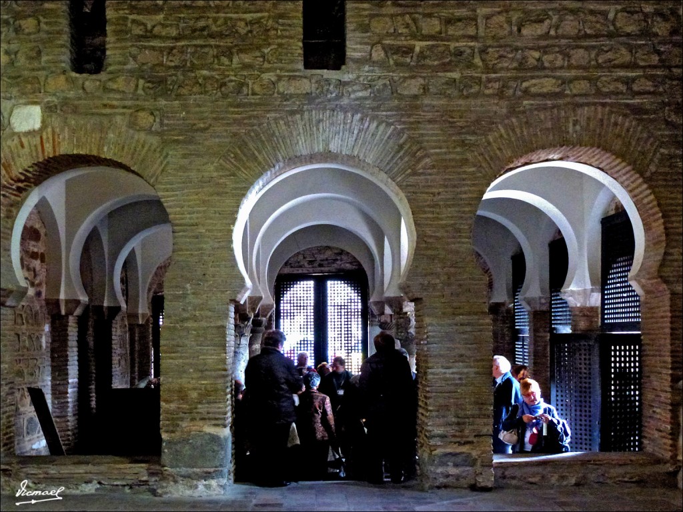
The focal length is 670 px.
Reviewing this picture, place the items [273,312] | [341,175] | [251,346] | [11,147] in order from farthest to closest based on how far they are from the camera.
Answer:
[273,312] > [251,346] > [341,175] > [11,147]

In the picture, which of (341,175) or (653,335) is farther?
(341,175)

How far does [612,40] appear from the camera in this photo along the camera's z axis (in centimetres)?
625

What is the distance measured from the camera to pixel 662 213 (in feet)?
20.1

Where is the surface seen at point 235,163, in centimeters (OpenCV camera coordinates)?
(-98, -86, 619)

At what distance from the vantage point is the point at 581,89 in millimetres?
6238

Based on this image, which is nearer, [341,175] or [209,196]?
[209,196]

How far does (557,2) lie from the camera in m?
6.27

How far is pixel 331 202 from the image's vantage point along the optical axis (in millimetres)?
12336

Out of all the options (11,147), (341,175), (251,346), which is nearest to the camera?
(11,147)

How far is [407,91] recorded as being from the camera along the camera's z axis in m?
6.23

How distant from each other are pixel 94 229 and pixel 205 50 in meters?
5.33

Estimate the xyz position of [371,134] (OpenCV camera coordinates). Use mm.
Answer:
(276, -1132, 6215)

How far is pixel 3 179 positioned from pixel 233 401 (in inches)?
117

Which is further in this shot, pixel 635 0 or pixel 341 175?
pixel 341 175

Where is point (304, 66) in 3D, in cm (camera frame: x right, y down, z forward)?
(-38, -193, 681)

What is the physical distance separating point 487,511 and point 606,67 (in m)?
4.13

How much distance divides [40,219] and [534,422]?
6493 mm

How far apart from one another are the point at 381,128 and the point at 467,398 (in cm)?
259

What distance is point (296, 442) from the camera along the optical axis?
20.9 ft

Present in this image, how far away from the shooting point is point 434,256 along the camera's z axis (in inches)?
241

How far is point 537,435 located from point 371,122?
347 centimetres

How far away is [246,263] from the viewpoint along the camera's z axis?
8.64 meters
